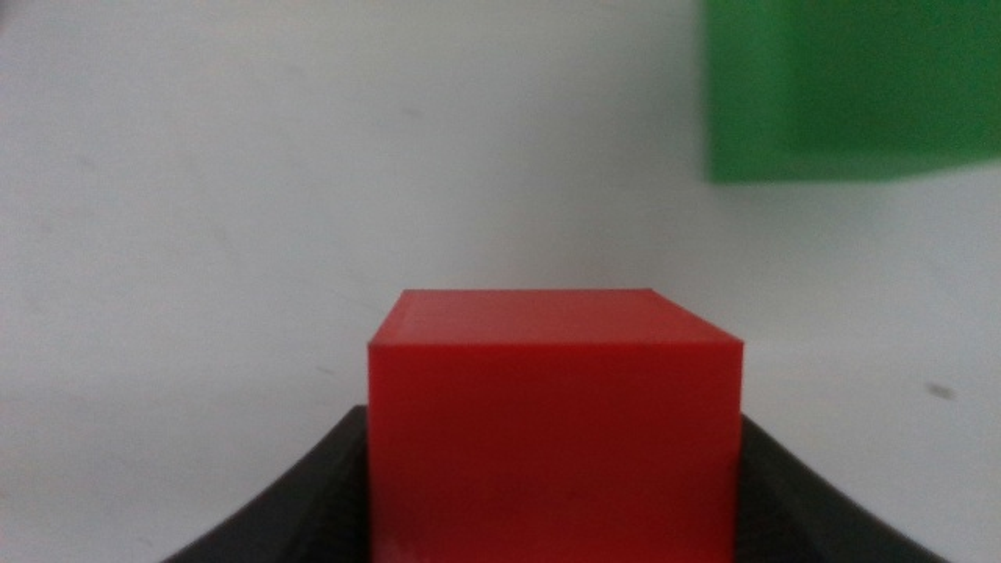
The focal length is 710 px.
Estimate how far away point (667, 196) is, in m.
0.182
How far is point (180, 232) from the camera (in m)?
0.178
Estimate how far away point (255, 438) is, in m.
0.182
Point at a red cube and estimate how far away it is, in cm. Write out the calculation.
Location: (554, 396)
Edge pixels: (369, 426), (739, 426)
Size in pixels = 739 − 369 = 370 px
True size ≈ 5.2 cm
Distance = focal length × true size / size in pixels = 710 × 5.2 / 370 = 10.0 cm
